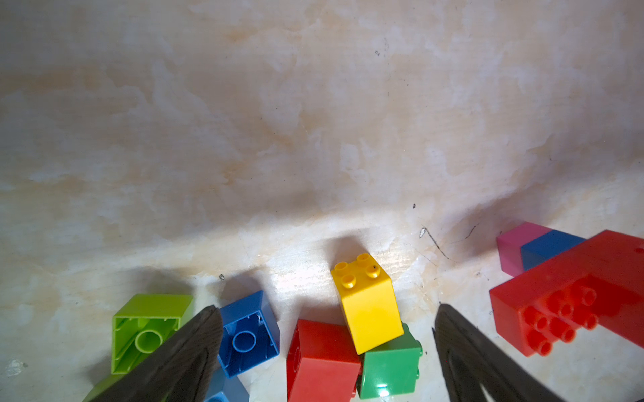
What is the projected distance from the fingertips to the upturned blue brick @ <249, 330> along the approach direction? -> 2.0 centimetres.
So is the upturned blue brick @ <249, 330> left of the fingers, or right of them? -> Left.
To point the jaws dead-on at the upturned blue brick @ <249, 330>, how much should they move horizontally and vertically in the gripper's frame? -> 4.4 centimetres to the left, 3.8 centimetres down.
